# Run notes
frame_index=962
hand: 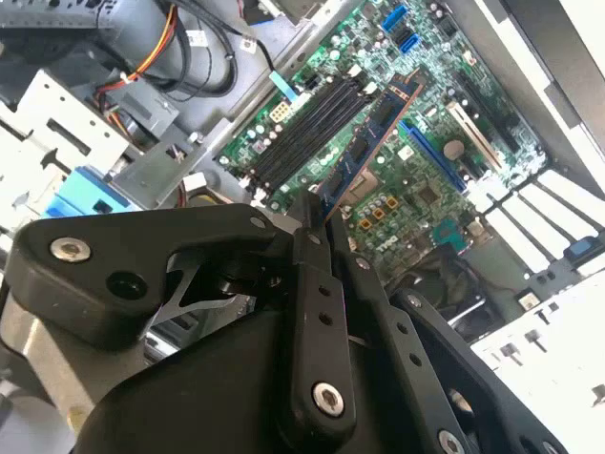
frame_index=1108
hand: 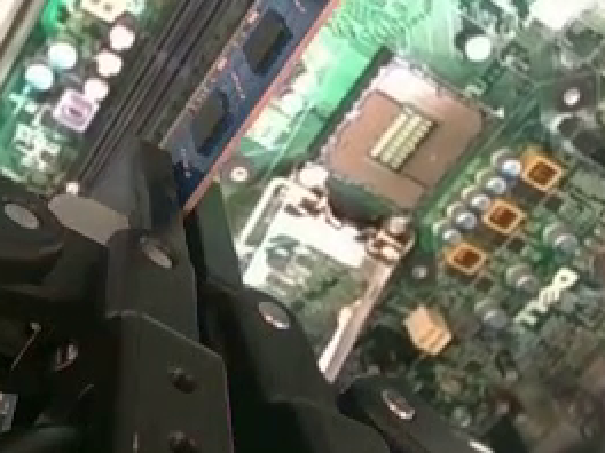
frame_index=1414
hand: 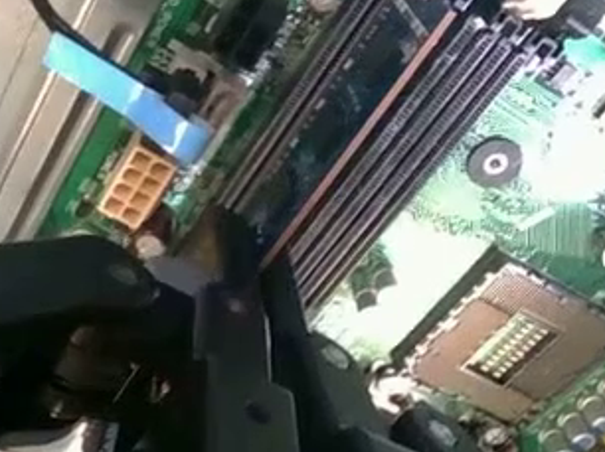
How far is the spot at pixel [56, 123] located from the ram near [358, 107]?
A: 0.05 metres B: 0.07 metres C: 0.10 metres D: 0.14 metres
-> B
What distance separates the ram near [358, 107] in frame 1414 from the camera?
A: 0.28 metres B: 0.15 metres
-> B
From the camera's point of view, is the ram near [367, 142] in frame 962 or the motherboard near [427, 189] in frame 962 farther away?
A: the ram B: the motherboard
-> B
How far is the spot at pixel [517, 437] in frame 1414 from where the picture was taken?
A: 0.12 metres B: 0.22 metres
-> B
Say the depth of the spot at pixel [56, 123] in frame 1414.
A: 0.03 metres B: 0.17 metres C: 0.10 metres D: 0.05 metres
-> B
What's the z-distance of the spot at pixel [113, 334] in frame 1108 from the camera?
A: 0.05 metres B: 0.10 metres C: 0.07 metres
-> B
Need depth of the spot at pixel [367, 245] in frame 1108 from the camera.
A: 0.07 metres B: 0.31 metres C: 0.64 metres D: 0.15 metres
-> B
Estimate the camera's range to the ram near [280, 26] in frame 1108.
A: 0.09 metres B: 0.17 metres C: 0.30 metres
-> B
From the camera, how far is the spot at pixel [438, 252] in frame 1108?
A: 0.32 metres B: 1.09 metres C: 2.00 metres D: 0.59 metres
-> A
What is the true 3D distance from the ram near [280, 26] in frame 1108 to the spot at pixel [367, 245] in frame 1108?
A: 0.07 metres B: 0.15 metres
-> B
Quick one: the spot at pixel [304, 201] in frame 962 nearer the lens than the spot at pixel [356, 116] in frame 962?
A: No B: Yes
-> B
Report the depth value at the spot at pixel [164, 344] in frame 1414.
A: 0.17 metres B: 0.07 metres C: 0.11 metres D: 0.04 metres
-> C
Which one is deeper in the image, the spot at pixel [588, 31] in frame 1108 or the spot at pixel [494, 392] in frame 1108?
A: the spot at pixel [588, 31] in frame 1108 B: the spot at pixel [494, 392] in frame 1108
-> B
